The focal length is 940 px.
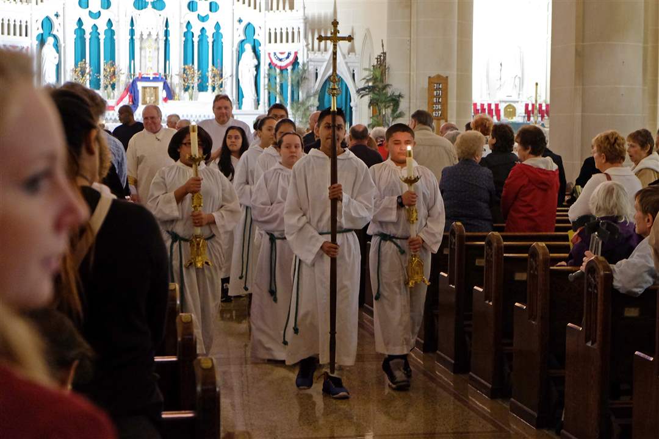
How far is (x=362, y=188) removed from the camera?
5.96m

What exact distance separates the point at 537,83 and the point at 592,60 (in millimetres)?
12407

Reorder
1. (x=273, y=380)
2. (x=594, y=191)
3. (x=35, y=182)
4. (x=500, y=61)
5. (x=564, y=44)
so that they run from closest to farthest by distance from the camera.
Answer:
(x=35, y=182) → (x=594, y=191) → (x=273, y=380) → (x=564, y=44) → (x=500, y=61)

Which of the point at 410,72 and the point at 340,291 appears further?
the point at 410,72

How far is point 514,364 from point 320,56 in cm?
2010

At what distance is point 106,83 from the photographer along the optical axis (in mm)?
25906

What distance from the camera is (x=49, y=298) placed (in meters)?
0.60

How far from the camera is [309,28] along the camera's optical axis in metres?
25.5

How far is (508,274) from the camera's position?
19.5ft

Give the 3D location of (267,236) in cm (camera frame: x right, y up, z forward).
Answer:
(-45, -12, 688)

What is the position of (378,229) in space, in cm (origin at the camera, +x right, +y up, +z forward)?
(33, -7, 628)

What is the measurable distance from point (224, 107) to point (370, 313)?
279 centimetres

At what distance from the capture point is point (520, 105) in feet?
79.0

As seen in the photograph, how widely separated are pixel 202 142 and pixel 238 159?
2.70 m

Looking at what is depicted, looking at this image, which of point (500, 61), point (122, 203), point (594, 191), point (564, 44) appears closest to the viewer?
point (122, 203)

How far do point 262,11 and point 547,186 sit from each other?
805 inches

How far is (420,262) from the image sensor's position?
6102 mm

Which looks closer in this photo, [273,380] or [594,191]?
[594,191]

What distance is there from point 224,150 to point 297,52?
56.3 feet

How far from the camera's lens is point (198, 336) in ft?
18.8

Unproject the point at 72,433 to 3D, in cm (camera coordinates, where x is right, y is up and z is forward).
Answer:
(-18, -15, 65)

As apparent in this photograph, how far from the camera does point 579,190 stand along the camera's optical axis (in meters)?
8.19

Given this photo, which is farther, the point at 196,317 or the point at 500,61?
the point at 500,61
